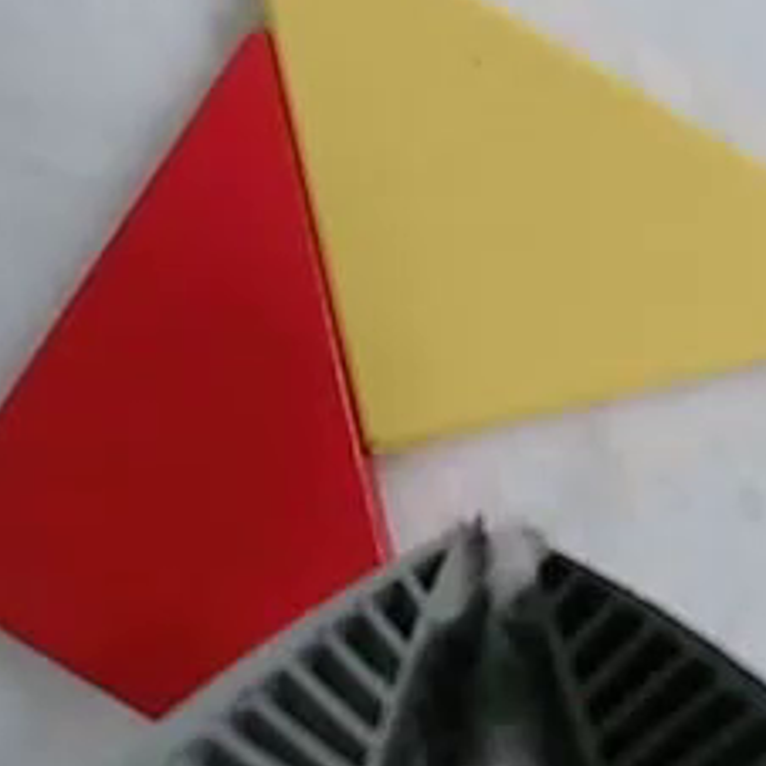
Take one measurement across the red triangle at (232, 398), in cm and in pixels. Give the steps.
Real span ≈ 3.7 cm
Edges: (75, 294), (374, 493)
Span in pixels = √((374 - 75)² + (493 - 294)²) = 359 px
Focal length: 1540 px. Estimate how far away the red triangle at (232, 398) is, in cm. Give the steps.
Depth = focal length · real span / span in pixels = 1540 · 3.7 / 359 = 15.9 cm
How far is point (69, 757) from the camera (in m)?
0.159
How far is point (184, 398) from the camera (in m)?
0.159
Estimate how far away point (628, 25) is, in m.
0.162
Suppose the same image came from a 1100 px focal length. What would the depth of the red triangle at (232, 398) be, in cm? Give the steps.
Depth = focal length · real span / span in pixels = 1100 · 3.7 / 359 = 11.3 cm
